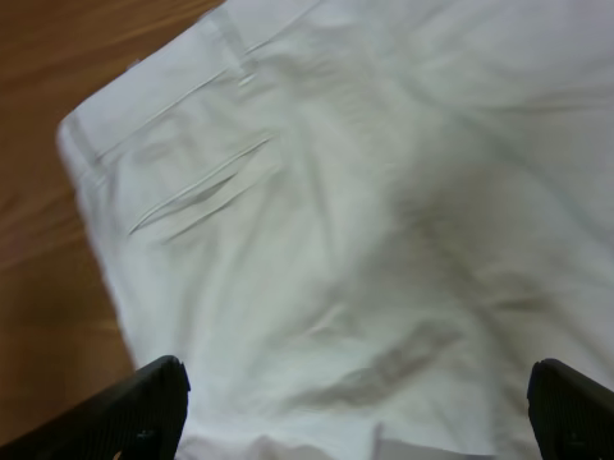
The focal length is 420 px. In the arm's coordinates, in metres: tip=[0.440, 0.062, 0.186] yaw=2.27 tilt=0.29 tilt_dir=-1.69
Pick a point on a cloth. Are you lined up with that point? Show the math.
Cloth: at (421, 193)
Going straight down, the gripper lands at: (416, 221)
Offset right in the image ≈ 0.003 m
Offset up in the image ≈ 0.019 m
Image right, in the arm's axes = (cos(yaw), sin(yaw)) = (cos(2.27), sin(2.27)) = (-0.644, 0.765)
Image up, in the arm's axes = (-sin(yaw), cos(yaw)) = (-0.765, -0.644)
Move = offset right × image right + offset up × image up = 0.003 × (-0.644, 0.765) + 0.019 × (-0.765, -0.644) = (-0.016, -0.010) m
New position = tip + move = (0.440, 0.062) + (-0.016, -0.010) = (0.424, 0.052) m
Distance to move = √((-0.016)² + (-0.010)²) = 0.019 m
Lined up (within 0.02 m)? 0.019 < 0.02, so yes
